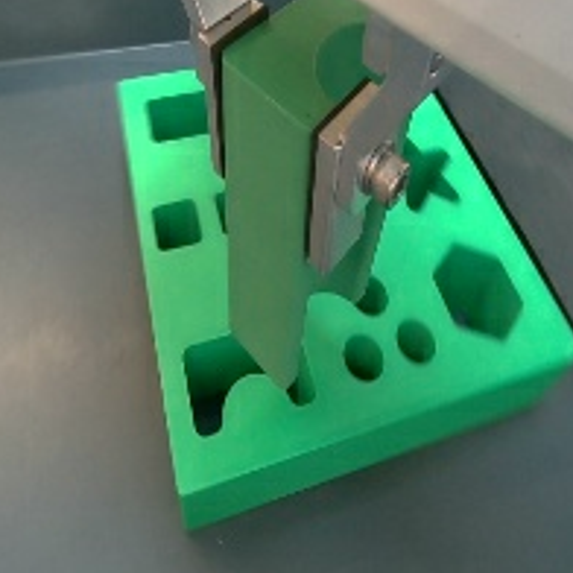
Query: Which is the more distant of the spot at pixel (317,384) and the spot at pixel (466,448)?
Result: The spot at pixel (466,448).
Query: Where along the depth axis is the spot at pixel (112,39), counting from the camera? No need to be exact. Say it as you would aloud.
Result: Forty-one centimetres.
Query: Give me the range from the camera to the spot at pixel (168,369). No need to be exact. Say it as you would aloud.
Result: Twenty-three centimetres.
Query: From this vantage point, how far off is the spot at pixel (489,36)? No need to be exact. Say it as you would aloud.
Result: Seven centimetres.
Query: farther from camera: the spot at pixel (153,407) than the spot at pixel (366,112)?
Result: Yes.
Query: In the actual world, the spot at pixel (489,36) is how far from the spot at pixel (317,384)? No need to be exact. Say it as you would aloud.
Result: Eighteen centimetres.
